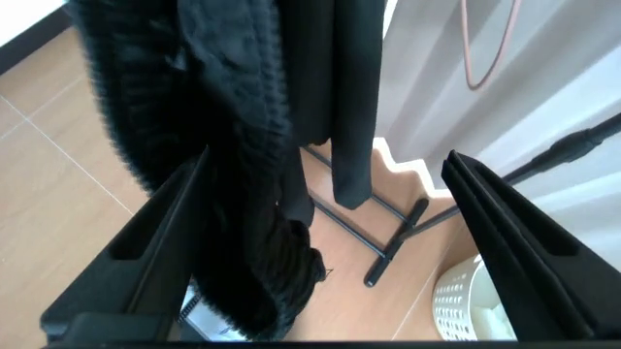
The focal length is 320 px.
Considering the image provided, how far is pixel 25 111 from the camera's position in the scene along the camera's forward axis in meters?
1.306

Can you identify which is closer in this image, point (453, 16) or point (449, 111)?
point (453, 16)

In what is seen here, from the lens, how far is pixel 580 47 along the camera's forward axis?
0.566m

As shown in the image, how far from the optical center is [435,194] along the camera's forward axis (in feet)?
4.159

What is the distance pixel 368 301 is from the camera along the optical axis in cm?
112.5

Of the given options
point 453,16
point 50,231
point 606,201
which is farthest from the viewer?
point 50,231

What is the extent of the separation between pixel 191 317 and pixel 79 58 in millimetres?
1296

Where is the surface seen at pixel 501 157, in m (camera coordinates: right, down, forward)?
(0.540, -0.048, 0.891)

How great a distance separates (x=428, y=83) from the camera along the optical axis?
871 mm

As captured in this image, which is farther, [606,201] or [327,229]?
[327,229]

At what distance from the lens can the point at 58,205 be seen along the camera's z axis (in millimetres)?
1176

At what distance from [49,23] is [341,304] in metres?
1.698

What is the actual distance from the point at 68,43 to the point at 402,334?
1892mm

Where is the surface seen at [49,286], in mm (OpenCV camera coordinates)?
(-890, 384, 1071)

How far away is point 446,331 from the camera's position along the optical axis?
1003 mm

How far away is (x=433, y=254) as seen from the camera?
119.7 centimetres

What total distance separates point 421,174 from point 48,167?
148.6 centimetres

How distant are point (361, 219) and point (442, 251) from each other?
331mm

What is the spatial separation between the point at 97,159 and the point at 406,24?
1225 millimetres

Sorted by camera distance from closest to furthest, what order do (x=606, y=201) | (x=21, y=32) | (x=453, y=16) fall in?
(x=453, y=16) < (x=606, y=201) < (x=21, y=32)

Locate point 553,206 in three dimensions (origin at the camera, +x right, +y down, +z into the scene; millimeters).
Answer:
(722, 94, 932)

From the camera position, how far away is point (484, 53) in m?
0.693

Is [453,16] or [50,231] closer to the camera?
[453,16]
